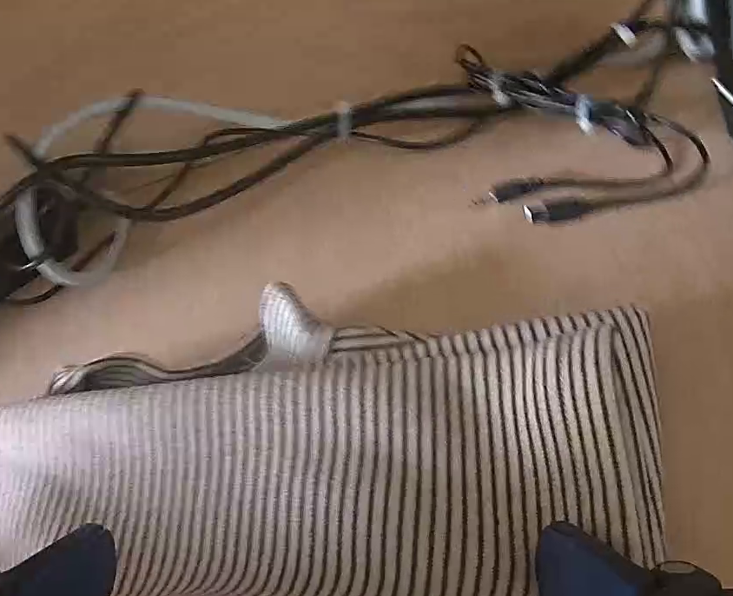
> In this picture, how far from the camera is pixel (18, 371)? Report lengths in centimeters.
29.8
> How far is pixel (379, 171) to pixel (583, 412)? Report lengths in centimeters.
19.0
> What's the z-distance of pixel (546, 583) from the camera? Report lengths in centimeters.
11.4
